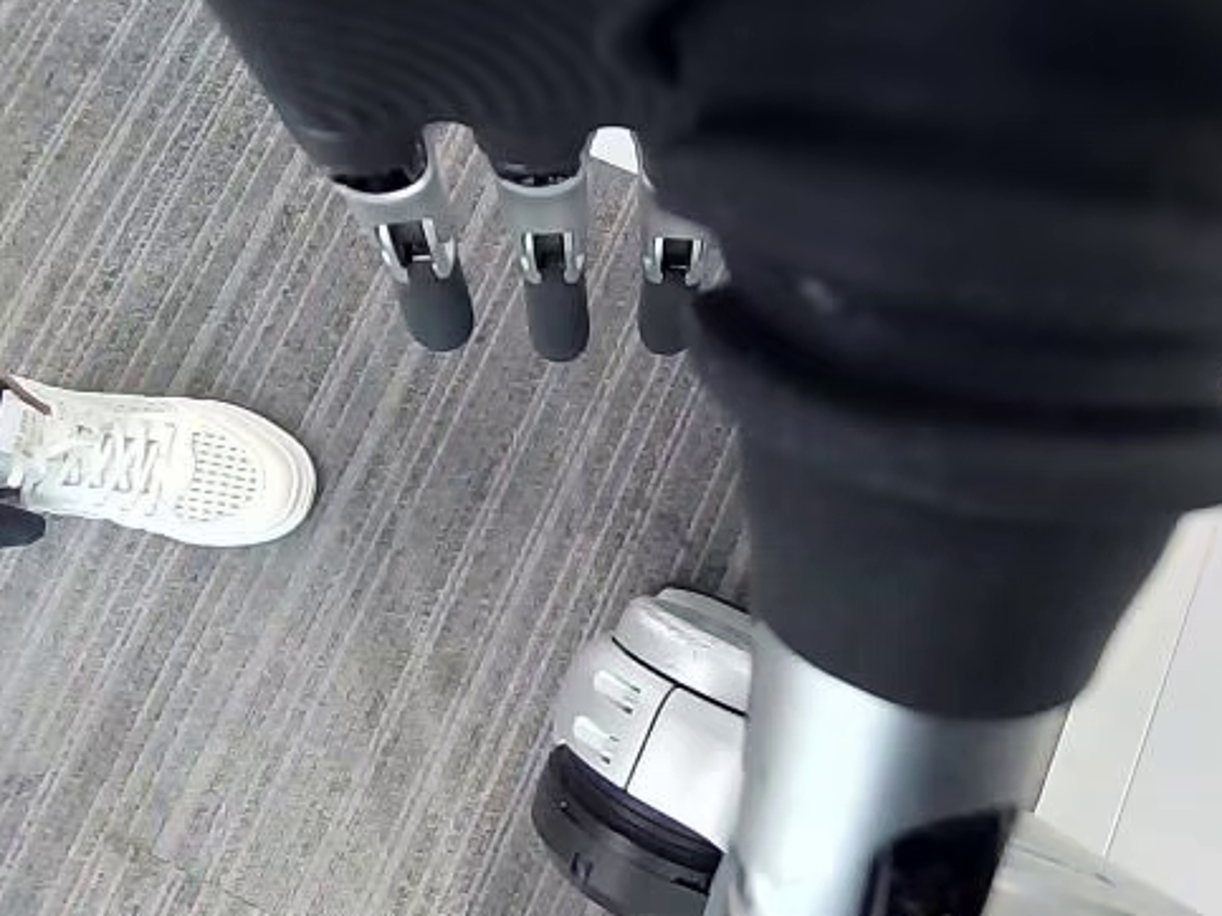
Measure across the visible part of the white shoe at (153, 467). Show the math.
Physical size ≈ 9.3 cm
Edges: (141, 528), (167, 399)
Size in pixels = sqrt((167 - 141)^2 + (528 - 399)^2) = 132 px
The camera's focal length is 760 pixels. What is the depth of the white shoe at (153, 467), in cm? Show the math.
Depth = focal length * physical size / size in pixels = 760 * 9.3 / 132 = 53.5 cm
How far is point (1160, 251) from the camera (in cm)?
6.4
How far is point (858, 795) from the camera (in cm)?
8.9
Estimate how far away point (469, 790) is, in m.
0.560
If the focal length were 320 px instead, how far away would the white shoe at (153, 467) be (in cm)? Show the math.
Depth = focal length * physical size / size in pixels = 320 * 9.3 / 132 = 22.5 cm
